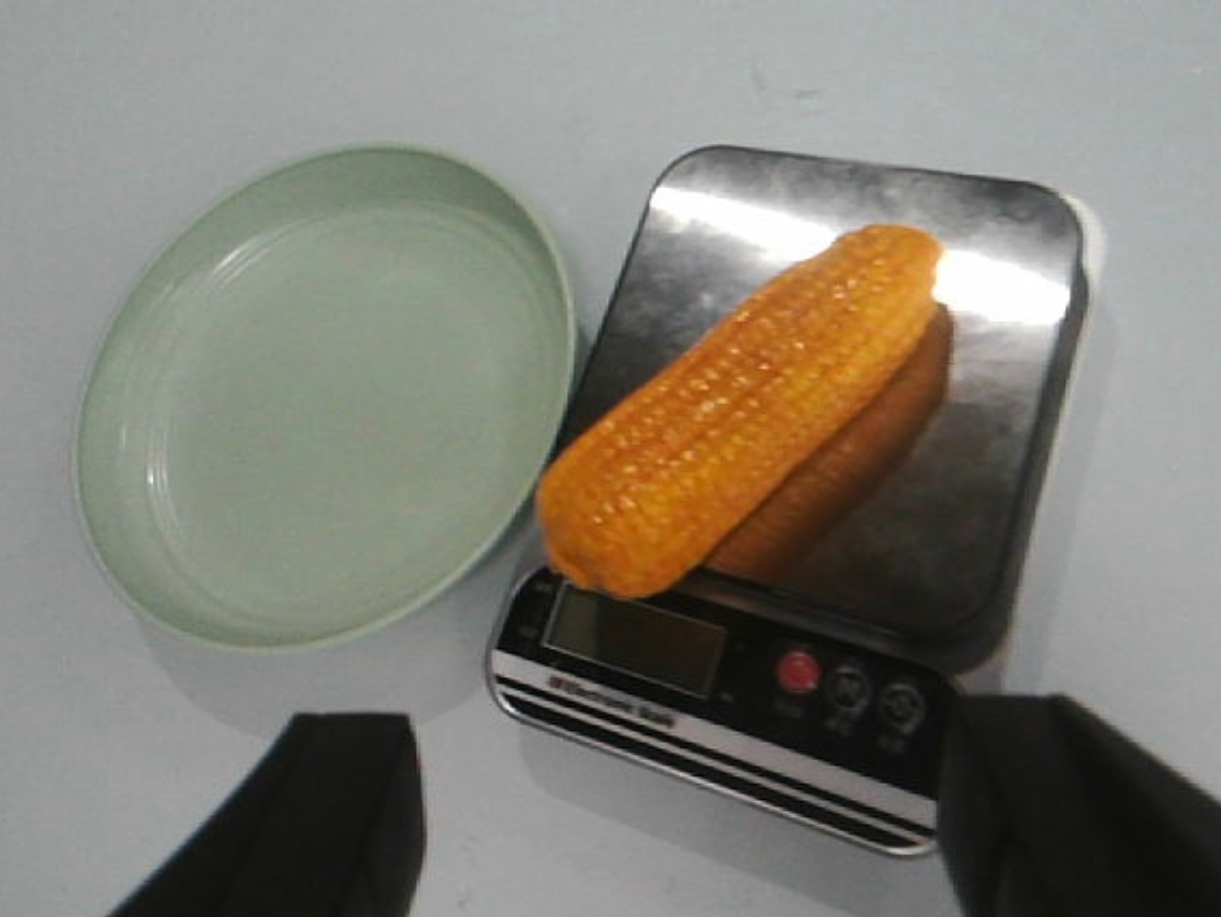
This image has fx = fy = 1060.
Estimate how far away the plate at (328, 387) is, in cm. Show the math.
True size ≈ 19.2 cm
Edges: (204, 640), (446, 156)
Size in pixels = √((446 − 204)² + (640 − 156)²) = 541 px
Distance = focal length × true size / size in pixels = 1060 × 19.2 / 541 = 37.6 cm
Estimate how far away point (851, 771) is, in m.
0.287
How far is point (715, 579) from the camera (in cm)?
30.6
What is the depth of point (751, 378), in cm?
27.9
